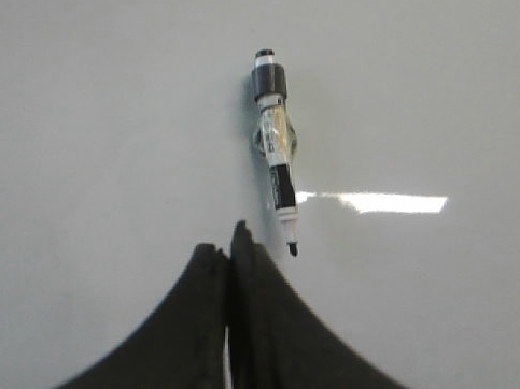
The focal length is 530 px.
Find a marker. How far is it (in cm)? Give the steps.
Pixel: (276, 135)
Endpoints: (258, 50), (296, 255)
Span in pixels = sqrt((296 - 258)^2 + (255 - 50)^2) = 208 px
Actual span ≈ 14.0 cm
Distance = focal length * actual span / span in pixels = 530 * 14.0 / 208 = 35.7 cm
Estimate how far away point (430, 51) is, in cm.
38.4
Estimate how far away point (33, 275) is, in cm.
36.1
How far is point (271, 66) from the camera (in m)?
0.354
